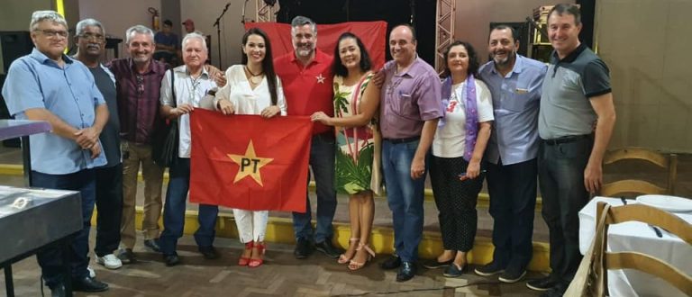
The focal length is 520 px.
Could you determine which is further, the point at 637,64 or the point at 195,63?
the point at 637,64

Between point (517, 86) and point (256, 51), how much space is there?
1.55 metres

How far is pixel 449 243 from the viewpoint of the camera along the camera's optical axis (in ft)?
10.8

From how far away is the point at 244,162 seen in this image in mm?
3414

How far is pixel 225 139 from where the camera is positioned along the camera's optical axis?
3396mm

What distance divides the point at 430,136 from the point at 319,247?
121 cm

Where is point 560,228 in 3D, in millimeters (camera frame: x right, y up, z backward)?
(1196, -444, -2902)

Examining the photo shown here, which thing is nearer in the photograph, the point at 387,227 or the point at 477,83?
the point at 477,83

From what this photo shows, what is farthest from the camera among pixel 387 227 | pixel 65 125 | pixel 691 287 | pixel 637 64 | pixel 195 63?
pixel 637 64

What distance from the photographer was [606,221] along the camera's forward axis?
1845 millimetres

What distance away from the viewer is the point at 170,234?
3498 millimetres

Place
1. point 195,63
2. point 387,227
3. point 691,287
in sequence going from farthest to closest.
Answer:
point 387,227
point 195,63
point 691,287

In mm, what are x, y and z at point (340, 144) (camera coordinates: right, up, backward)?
(-37, 26, -3293)

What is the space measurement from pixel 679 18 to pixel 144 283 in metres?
7.20

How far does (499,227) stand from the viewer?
125 inches

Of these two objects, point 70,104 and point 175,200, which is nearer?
point 70,104

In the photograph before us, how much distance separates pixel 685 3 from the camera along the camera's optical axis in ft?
22.4

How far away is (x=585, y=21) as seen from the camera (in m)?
7.70

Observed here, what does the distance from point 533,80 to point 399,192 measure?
1.01m

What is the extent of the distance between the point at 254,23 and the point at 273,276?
4312mm

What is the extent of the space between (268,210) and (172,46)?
8.08 metres

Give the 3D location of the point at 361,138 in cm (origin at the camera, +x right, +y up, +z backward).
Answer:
(10, 6, -324)

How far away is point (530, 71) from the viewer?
9.53 feet
